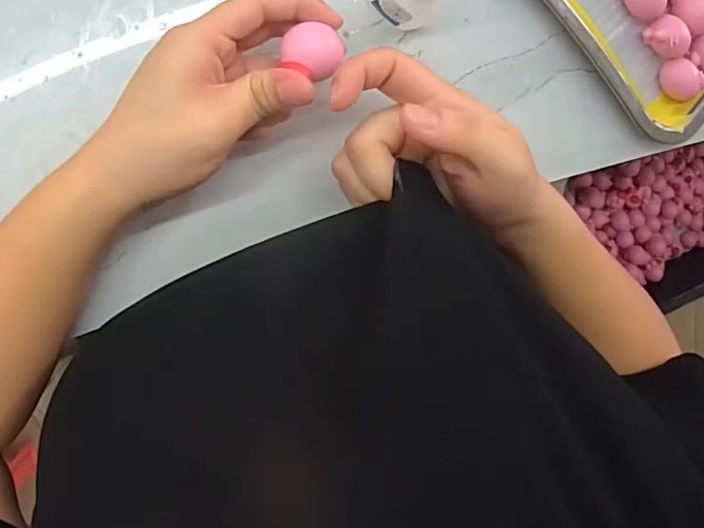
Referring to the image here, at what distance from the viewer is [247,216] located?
0.316m

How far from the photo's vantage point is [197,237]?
313 millimetres

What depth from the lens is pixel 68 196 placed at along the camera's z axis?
9.59 inches

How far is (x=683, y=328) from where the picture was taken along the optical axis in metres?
1.440

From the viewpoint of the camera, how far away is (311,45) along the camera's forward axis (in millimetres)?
259

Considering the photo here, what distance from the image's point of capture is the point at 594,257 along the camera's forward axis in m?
0.319

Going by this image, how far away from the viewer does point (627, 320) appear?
332 mm

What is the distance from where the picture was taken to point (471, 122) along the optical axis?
0.806ft

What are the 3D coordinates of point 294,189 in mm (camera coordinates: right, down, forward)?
(-30, -40, 319)

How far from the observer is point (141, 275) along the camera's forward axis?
0.307 m
